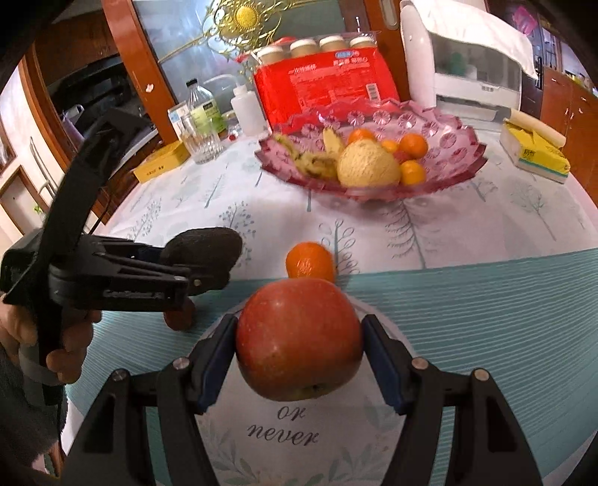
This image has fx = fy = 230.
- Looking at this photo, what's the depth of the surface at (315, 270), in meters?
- 0.164 m.
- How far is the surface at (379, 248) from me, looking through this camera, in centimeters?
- 20.6 cm.
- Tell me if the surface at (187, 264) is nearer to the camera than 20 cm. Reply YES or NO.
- YES.
